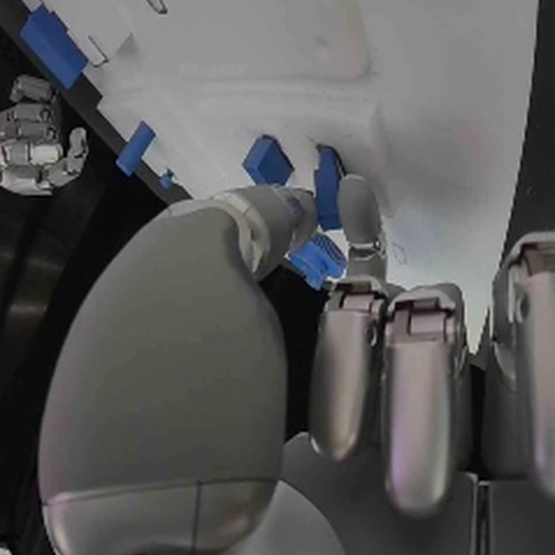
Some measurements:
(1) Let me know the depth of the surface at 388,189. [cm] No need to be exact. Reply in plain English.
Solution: Relative to the camera, the surface at 388,189 sits at a depth of 14 centimetres.
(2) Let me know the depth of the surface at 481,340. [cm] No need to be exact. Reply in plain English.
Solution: Relative to the camera, the surface at 481,340 sits at a depth of 21 centimetres.
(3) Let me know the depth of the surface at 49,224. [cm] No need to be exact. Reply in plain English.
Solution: Relative to the camera, the surface at 49,224 sits at a depth of 91 centimetres.
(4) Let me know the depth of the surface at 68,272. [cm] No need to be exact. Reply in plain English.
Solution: Relative to the camera, the surface at 68,272 sits at a depth of 100 centimetres.
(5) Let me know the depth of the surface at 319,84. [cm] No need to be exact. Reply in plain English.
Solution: Relative to the camera, the surface at 319,84 sits at a depth of 11 centimetres.
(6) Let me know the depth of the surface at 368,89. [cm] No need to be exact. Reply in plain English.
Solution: Relative to the camera, the surface at 368,89 sits at a depth of 10 centimetres.
